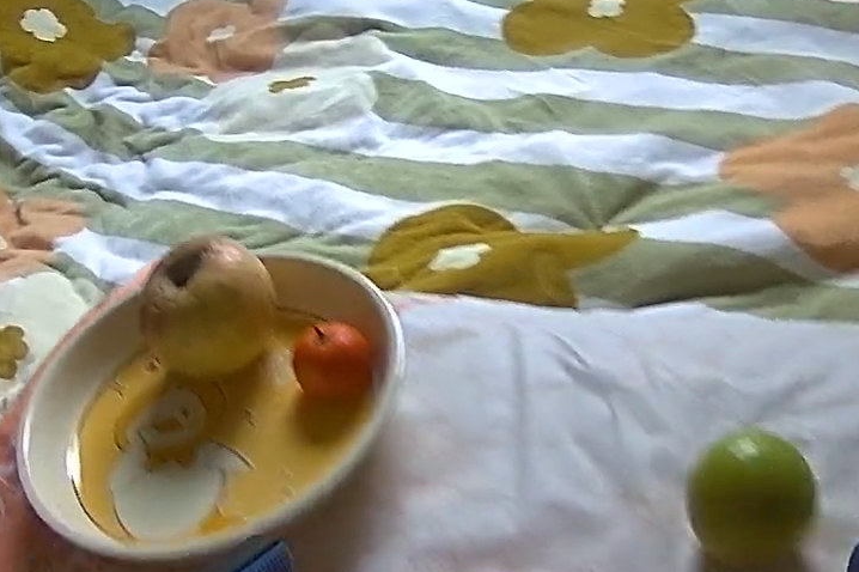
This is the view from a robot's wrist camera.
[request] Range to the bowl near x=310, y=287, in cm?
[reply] The depth is 46 centimetres.
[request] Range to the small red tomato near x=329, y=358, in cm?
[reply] The depth is 41 centimetres.
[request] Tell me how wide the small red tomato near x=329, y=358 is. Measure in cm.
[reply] I'd estimate 4 centimetres.
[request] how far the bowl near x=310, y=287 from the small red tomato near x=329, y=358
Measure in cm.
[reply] Close to 7 centimetres.
